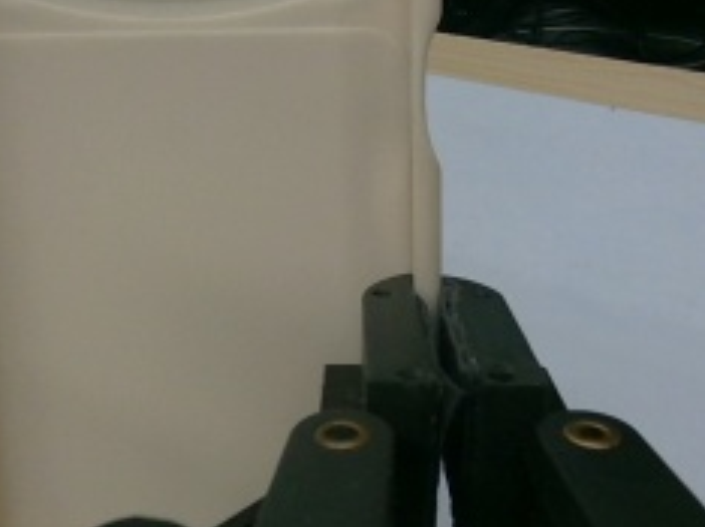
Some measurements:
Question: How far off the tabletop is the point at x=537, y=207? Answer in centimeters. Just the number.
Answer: 0.0

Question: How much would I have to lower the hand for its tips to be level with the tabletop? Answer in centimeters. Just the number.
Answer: 12.3

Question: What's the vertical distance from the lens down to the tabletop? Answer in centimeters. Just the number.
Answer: 20.7

